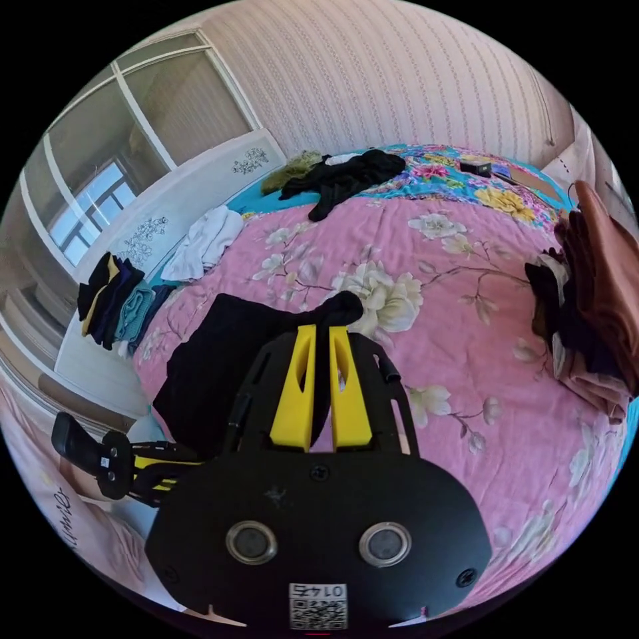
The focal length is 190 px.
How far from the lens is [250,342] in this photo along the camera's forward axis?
12.97 inches

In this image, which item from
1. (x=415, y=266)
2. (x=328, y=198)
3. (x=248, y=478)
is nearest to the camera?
(x=248, y=478)

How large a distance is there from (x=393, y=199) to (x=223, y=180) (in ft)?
4.341

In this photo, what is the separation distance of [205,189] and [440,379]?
161.9cm

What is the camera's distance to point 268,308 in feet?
1.191

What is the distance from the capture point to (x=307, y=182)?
2.383 feet

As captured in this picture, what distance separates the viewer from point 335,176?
0.625 m

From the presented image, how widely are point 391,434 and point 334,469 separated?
2.5 centimetres

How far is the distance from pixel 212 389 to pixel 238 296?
0.238m

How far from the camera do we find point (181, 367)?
1.129 feet

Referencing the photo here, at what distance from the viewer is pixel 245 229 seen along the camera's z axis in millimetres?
679

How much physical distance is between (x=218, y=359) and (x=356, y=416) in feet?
1.119

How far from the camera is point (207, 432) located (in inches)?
9.83

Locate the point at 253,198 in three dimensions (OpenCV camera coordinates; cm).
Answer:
(-46.8, -88.1, 106.1)

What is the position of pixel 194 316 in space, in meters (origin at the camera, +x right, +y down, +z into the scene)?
(-0.353, -0.026, 0.451)

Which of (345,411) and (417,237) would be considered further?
(417,237)

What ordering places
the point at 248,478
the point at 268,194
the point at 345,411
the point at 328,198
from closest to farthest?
1. the point at 248,478
2. the point at 345,411
3. the point at 328,198
4. the point at 268,194

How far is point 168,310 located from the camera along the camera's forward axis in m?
0.547

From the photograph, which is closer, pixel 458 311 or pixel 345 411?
pixel 345 411

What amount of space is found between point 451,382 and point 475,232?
13.56 inches

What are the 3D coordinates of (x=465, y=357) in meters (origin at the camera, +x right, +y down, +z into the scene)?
(0.197, 0.042, 0.206)

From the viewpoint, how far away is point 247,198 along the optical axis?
1.095m

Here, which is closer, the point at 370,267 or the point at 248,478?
the point at 248,478
